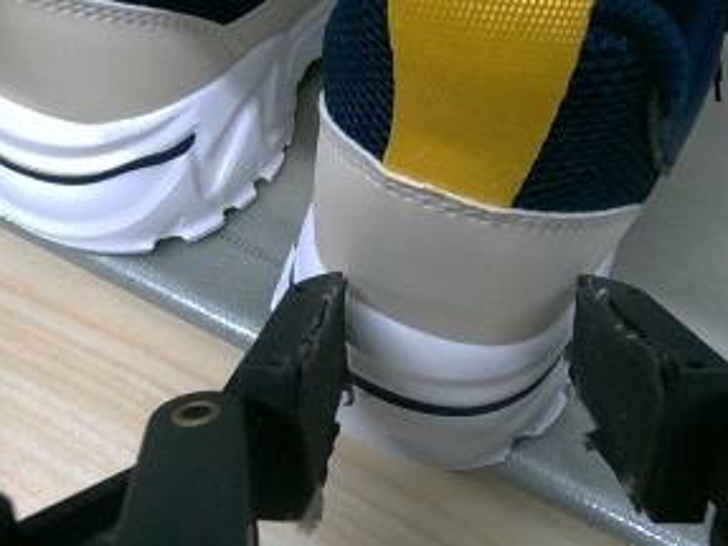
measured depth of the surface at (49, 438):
15.0 cm
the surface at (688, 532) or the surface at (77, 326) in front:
the surface at (688, 532)
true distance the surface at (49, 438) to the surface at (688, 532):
16.2 cm
